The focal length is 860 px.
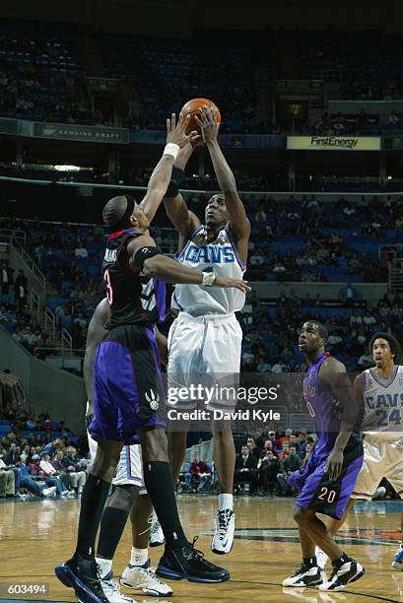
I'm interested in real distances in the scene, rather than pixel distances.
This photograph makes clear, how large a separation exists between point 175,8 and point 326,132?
32.6 feet

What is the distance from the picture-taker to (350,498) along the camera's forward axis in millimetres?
6781

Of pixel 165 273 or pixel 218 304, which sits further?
pixel 218 304

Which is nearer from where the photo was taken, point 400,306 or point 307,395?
point 307,395

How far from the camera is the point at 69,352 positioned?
24.8m

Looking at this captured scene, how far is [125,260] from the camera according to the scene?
505 centimetres

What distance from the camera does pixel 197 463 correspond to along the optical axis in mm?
19156

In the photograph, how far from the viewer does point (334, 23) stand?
1535 inches

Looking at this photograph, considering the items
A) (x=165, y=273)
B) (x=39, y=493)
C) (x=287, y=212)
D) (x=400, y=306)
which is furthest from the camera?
(x=287, y=212)

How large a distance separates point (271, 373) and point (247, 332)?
3.05 meters

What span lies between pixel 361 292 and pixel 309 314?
2.89 metres

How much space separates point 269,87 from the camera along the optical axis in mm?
36125

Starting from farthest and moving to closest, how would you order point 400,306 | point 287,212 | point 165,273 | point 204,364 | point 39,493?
point 287,212, point 400,306, point 39,493, point 204,364, point 165,273

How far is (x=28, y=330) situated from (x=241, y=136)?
13.0 metres

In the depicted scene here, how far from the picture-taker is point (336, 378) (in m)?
6.25

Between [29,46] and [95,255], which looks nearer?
[95,255]

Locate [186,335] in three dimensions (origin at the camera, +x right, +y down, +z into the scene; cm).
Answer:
(-11, 25, 622)

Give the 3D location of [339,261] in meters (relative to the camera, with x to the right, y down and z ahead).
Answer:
(4.83, -1.40, 30.23)

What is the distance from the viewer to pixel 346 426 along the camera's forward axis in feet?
20.2

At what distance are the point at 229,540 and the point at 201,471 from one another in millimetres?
13512

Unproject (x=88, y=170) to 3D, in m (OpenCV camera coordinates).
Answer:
(-4.62, -5.32, 35.19)

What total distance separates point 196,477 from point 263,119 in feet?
65.4

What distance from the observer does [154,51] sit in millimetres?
37219
